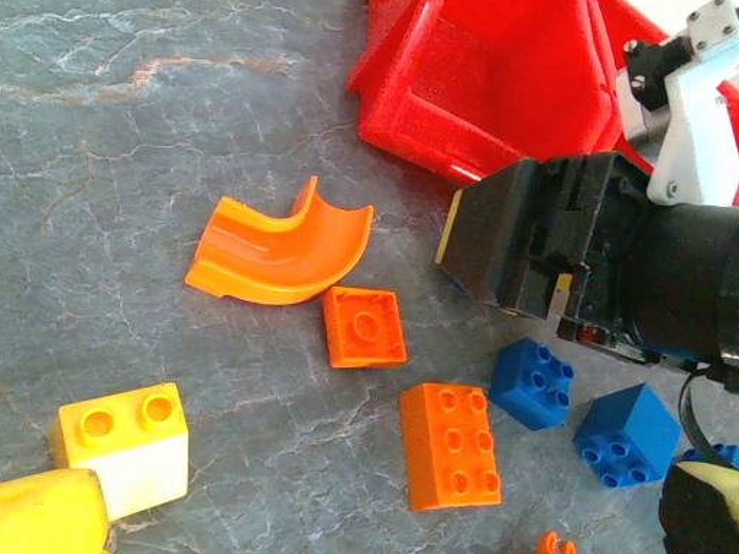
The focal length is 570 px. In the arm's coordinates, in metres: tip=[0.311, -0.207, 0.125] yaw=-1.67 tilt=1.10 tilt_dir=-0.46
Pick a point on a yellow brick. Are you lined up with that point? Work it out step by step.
Yellow brick: at (129, 436)
Spot straight below the gripper: (177, 552)
Gap right in the picture ≈ -0.027 m
Gap up in the picture ≈ 0.025 m
Picture right, in the arm's axes = (cos(yaw), sin(yaw)) = (cos(-1.67), sin(-1.67)) = (-0.099, -0.995)
Picture up, in the arm's axes = (-sin(yaw), cos(yaw)) = (0.995, -0.099)
Move = gap right × picture right + gap up × picture up = -0.027 × (-0.099, -0.995) + 0.025 × (0.995, -0.099) = (0.028, 0.024) m
Goal = tip + move = (0.311, -0.207) + (0.028, 0.024) = (0.339, -0.183) m
Length of the move = √(0.028² + 0.024²) = 0.037 m
Lined up (within 0.02 m)? 0.037 ≥ 0.02, so no
